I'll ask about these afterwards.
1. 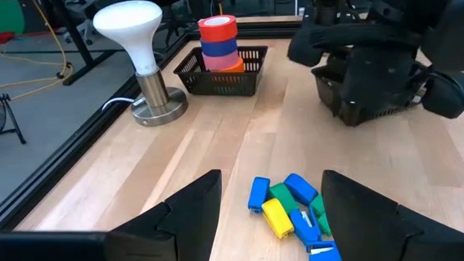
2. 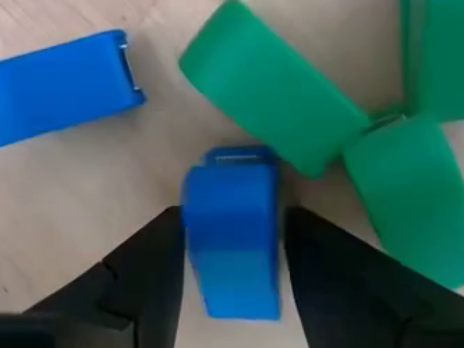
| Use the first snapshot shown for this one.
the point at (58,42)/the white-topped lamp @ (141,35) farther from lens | point at (58,42) |
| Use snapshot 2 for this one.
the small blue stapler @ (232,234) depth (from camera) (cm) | 9.1 |
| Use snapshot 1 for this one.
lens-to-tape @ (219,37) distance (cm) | 43.3 |
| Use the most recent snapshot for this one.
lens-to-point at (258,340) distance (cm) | 11.9 |
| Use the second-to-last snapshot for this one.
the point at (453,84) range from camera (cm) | 24.8 |
